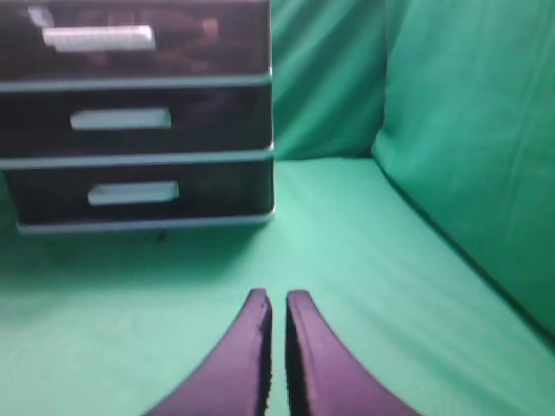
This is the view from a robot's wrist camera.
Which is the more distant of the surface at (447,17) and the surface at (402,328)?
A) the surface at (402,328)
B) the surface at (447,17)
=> B
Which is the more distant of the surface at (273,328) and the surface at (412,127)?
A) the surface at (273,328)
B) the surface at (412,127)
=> B
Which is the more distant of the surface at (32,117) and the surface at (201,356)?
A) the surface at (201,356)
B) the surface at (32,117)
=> B
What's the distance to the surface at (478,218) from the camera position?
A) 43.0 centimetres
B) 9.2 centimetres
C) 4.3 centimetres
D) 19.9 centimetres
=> A
